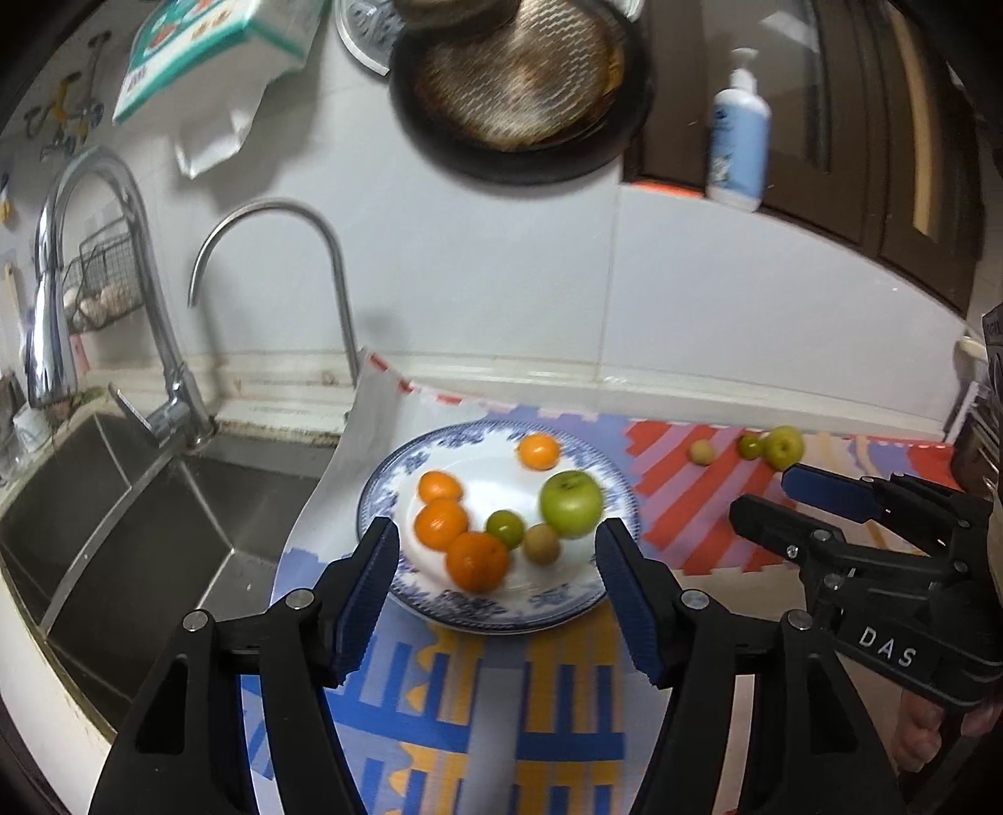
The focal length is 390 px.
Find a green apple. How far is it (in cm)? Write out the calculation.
Pixel: (569, 496)
Edge pixels: (549, 524), (594, 481)
Size in the image = √((594 − 549)² + (524 − 481)²) = 62 px
Actual size ≈ 4.4 cm
Distance = focal length × actual size / size in the image = 390 × 4.4 / 62 = 27.7 cm
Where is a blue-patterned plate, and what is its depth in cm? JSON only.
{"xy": [534, 598], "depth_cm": 22.9}
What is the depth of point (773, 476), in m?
0.328
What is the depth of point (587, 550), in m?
0.262
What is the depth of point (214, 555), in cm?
43.0
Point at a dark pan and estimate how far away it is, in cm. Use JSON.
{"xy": [590, 142], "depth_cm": 23.8}
